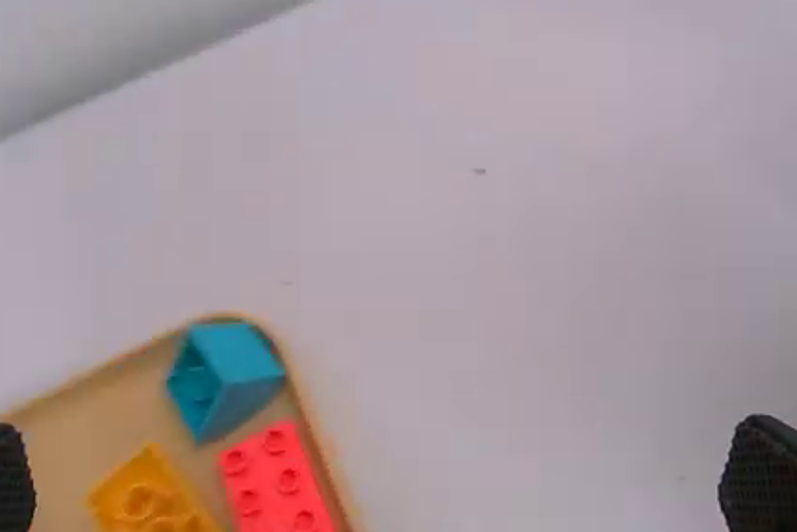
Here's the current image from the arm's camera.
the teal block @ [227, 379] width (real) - 0.045 m
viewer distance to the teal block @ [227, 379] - 0.270 m
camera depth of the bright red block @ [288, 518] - 0.253 m
